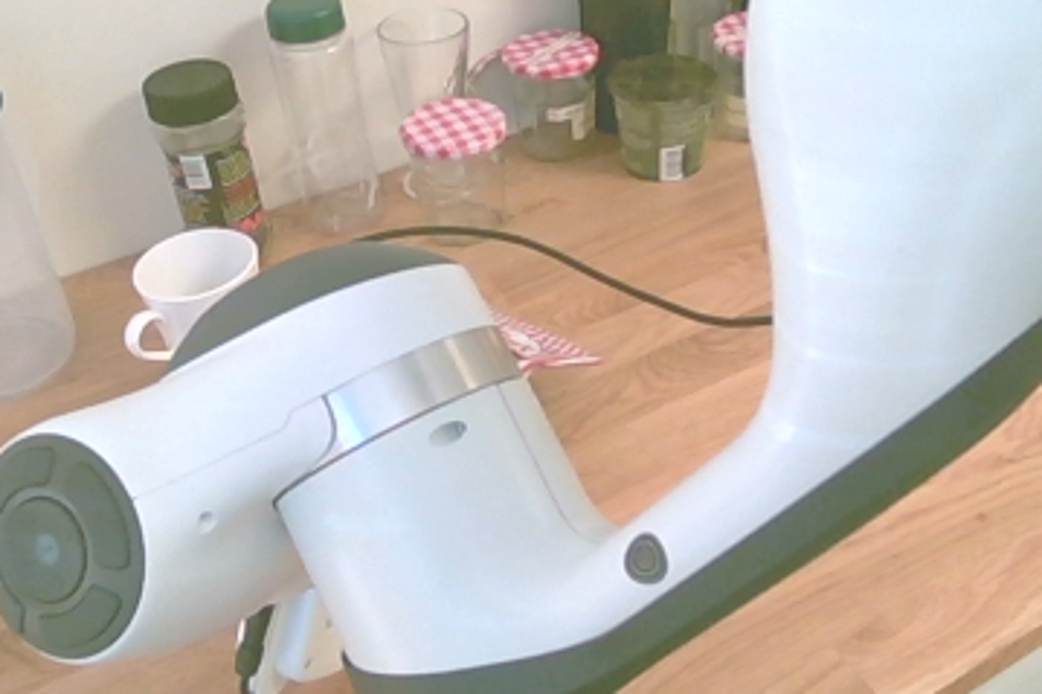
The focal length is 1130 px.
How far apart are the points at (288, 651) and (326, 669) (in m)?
0.044
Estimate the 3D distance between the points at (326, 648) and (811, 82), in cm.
39.8
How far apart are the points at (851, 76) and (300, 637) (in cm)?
37.8
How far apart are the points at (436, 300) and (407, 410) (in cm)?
3.8
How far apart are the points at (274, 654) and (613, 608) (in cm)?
24.6
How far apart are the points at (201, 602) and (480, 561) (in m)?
0.088
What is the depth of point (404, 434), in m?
0.350
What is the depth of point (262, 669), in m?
0.505
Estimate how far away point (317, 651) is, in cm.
52.6
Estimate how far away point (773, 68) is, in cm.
24.8
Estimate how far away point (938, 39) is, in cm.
22.1
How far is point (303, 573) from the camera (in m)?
0.437
